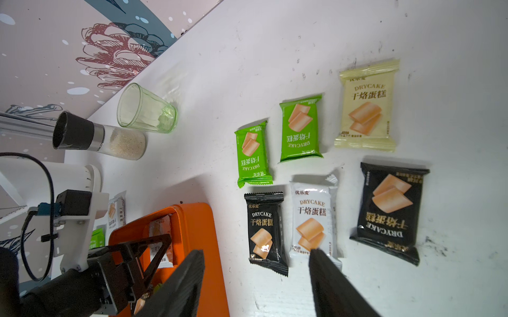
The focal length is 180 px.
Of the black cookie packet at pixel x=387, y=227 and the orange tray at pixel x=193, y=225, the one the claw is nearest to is the black cookie packet.
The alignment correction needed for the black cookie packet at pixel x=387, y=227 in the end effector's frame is 12.1 cm right and 3.9 cm down.
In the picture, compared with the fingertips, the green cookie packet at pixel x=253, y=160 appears higher.
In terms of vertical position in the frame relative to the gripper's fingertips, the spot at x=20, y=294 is further down.
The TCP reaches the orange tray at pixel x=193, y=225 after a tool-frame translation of 8.4 cm left, 9.8 cm down and 11.5 cm forward.
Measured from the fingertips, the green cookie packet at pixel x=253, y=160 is 15.5 cm away.
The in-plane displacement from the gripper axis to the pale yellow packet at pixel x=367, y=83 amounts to 11.9 cm right and 6.9 cm up.
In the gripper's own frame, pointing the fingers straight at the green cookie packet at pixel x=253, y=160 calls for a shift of 0.3 cm left and 2.4 cm down.
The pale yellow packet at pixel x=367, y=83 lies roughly 19.7 cm from the fingertips.
